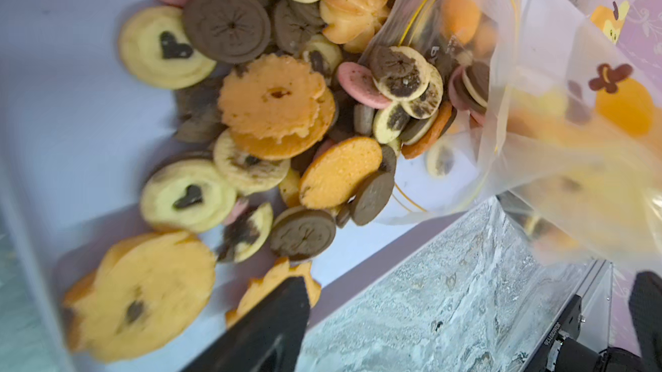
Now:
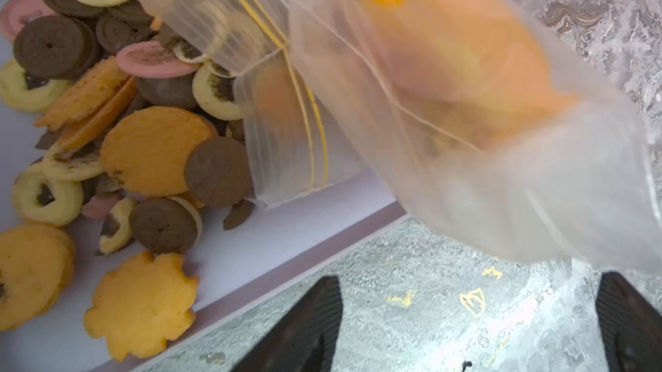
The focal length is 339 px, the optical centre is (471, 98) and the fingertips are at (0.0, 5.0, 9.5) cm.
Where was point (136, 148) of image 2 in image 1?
[331, 168]
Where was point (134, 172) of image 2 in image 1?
[317, 188]
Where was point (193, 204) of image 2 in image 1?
[337, 218]
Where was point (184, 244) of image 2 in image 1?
[316, 251]
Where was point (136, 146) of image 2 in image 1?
[333, 166]
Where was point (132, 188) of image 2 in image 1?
[307, 201]
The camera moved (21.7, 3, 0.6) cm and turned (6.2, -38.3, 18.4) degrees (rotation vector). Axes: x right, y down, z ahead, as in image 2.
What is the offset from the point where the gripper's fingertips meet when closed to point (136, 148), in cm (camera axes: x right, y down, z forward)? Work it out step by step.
Same point in image 1: (331, 168)
Lens distortion: small
With the camera's turn undone = (331, 168) rotated by (-6.2, 38.3, -18.4) degrees = (599, 210)
Parallax in x = 599 − 136 = 463 px
Pixels from centre = 599 − 471 = 128 px
Depth = (focal length × move right − pixels from centre × move ahead) ÷ parallax = (339 × 21.7 − 128 × 0.6) ÷ 463 = (7356.3 − 76.8) ÷ 463 = 7279.5 ÷ 463 = 15.7 cm
Right of the camera = (x − centre x) × depth ÷ focal length = (136 − 471) × 15.7 ÷ 339 = -15.5 cm
Down from the camera = (y − centre y) × depth ÷ focal length = (148 − 98) × 15.7 ÷ 339 = 2.3 cm
Offset = (right, down, depth) − fingertips = (-15.5, 2.3, 15.7) − (0.0, 5.0, 9.5) = (-15.5, -2.7, 6.2) cm
Would closing now pinch that exact spot? no
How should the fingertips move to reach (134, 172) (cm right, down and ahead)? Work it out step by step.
Same point in image 1: (317, 188)
Lens distortion: small
With the camera's turn undone = (317, 188) rotated by (-6.2, 38.3, -18.4) degrees = (593, 232)
Parallax in x = 593 − 134 = 459 px
Pixels from centre = 593 − 471 = 122 px
Depth = (focal length × move right − pixels from centre × move ahead) ÷ parallax = (339 × 21.7 − 122 × 0.6) ÷ 459 = (7356.3 − 73.2) ÷ 459 = 7283.1 ÷ 459 = 15.9 cm
Right of the camera ≈ -15.8 cm
Down from the camera ≈ 3.3 cm
Offset = (right, down, depth) − fingertips = (-15.8, 3.3, 15.9) − (0.0, 5.0, 9.5) = (-15.8, -1.7, 6.4) cm
Would closing now pinch that exact spot? no
